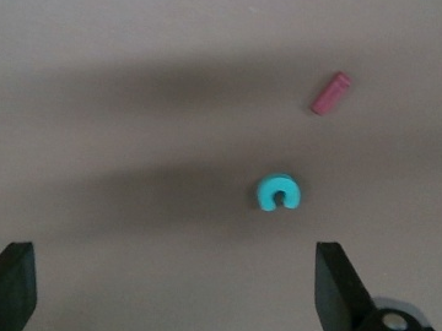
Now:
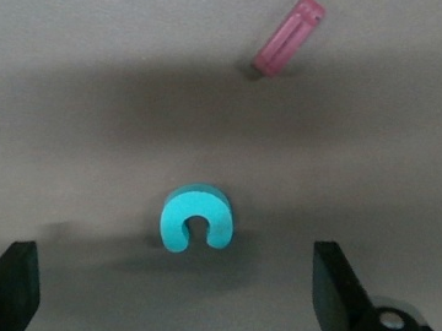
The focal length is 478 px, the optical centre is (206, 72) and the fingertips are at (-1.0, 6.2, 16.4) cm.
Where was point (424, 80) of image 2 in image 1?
[404, 117]
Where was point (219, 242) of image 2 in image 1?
[291, 204]
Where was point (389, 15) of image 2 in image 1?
[385, 82]
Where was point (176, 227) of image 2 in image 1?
[268, 194]
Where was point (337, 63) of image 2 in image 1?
[358, 111]
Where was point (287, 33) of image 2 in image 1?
[331, 92]
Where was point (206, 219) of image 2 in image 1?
[283, 192]
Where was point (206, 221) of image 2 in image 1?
[283, 193]
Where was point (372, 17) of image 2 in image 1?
[376, 84]
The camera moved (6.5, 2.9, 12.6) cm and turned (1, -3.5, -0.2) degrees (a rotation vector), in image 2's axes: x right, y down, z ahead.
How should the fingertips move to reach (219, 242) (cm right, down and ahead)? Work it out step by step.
In image 1: (291, 204)
Lens distortion: small
Corrected for the turn = (291, 204) rotated by (-1, 3.5, 0.2) degrees = (322, 215)
Shift in x = 322 - 219 = 103 px
Pixels from centre = 322 - 206 = 116 px
Depth = (focal length * move right - pixels from centre * move ahead) / shift = (478 * 6.5 - 116 * 12.6) / 103 = (3107 - 1461.6) / 103 = 1645.4 / 103 = 16.0 cm
Right of the camera = (x - centre x) * depth / focal length = (219 - 206) * 16.0 / 478 = 0.4 cm
Down from the camera = (y - centre y) * depth / focal length = (242 - 72) * 16.0 / 478 = 5.7 cm
From the fingertips = (right, down, depth) - fingertips = (0.4, 5.7, 16.0) - (-1.0, 6.2, 16.4) = (1.4, -0.5, -0.4) cm
Would closing now pinch that exact spot? yes
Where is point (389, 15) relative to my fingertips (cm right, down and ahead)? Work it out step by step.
In image 1: (385, 82)
Lens distortion: small
Corrected for the turn = (385, 82) rotated by (-1, 3.5, 0.2) degrees = (419, 91)
Shift in y = 91 - 15 = 76 px
Pixels from centre = 91 - 72 = 19 px
Depth = (focal length * move down - pixels from centre * move ahead) / shift = (478 * 2.9 - 19 * 12.6) / 76 = (1386.2 - 239.4) / 76 = 1146.8 / 76 = 15.1 cm
Right of the camera = (x - centre x) * depth / focal length = (389 - 206) * 15.1 / 478 = 5.8 cm
Down from the camera = (y - centre y) * depth / focal length = (15 - 72) * 15.1 / 478 = -1.8 cm
From the fingertips = (right, down, depth) - fingertips = (5.8, -1.8, 15.1) - (-1.0, 6.2, 16.4) = (6.8, -8.0, -1.3) cm
Would closing now pinch that exact spot? no
